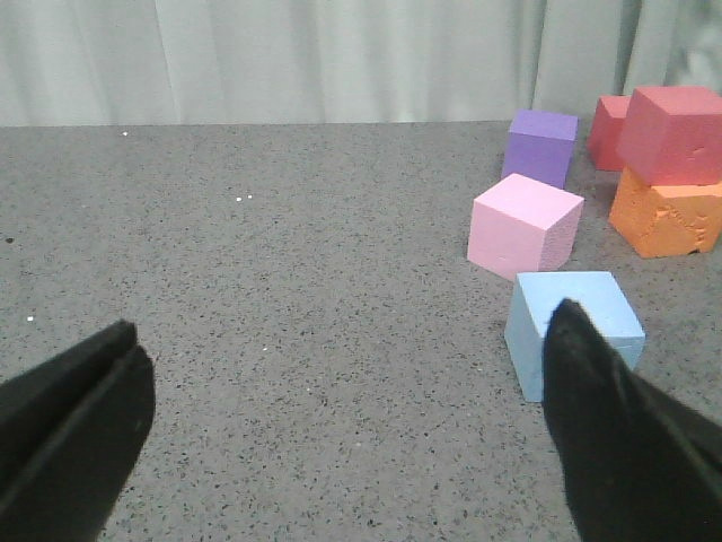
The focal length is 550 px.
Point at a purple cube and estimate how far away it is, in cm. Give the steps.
Location: (539, 146)
Endpoints: (508, 141), (572, 153)
Apparent span = √((572 - 508)² + (153 - 141)²) = 65 px
Real span ≈ 6.0 cm
Distance = focal length × real span / apparent span = 550 × 6.0 / 65 = 50.8 cm
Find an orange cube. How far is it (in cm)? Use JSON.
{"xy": [666, 220], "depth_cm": 44.6}
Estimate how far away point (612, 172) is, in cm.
59.0
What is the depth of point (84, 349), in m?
0.080
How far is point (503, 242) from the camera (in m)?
0.431
